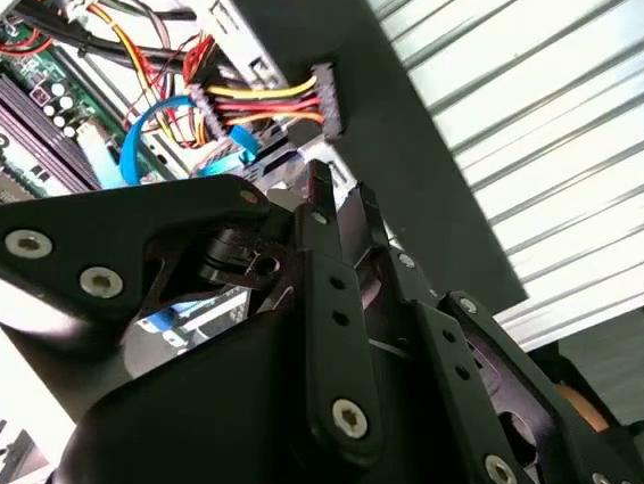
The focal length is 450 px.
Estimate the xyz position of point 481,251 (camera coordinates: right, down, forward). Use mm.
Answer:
(70, 4, 199)

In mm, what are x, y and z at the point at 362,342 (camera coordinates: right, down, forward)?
(7, 18, 81)

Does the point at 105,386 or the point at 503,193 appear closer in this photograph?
the point at 105,386

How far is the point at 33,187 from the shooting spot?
350 mm

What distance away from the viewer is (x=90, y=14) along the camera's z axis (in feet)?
0.852

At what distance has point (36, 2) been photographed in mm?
226

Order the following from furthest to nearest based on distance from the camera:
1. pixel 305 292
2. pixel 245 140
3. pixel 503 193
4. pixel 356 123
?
pixel 503 193, pixel 245 140, pixel 356 123, pixel 305 292

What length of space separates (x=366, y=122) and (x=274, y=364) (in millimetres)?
112

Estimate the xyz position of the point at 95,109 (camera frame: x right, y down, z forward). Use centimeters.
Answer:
(-16.4, -9.5, 31.4)

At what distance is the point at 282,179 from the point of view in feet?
0.721

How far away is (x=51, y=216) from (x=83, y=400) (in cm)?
3.1

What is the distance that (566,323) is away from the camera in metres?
0.465

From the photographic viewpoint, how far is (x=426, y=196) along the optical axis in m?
0.183

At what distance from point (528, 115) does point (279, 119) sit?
0.254m

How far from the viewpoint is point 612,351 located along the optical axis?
1.387 metres

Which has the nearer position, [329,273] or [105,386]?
[105,386]

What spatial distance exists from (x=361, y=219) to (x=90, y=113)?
0.863 ft

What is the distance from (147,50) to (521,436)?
0.262 meters

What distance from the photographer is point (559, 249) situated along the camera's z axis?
416 mm

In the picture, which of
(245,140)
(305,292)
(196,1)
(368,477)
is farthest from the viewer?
(245,140)

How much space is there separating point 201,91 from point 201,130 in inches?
4.72

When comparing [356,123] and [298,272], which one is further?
[356,123]

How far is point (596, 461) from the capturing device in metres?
0.087
